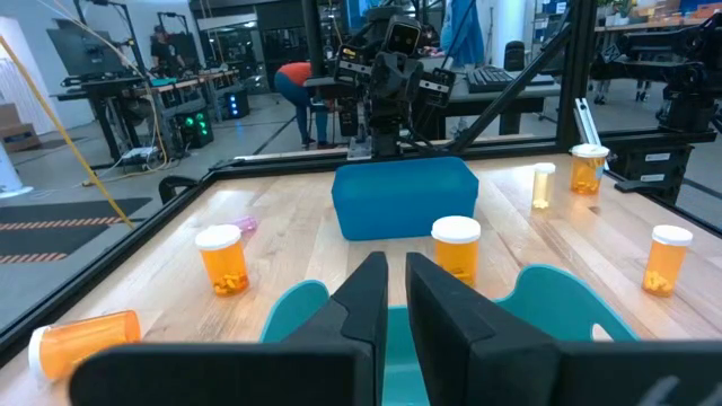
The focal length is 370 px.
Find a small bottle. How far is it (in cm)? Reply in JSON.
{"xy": [545, 168], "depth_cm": 48.5}
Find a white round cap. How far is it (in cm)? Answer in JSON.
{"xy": [457, 229], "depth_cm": 34.2}
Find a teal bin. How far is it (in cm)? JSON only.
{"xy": [553, 300], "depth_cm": 24.6}
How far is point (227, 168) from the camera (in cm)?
76.9
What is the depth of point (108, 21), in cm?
420.1
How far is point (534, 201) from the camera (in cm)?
51.4
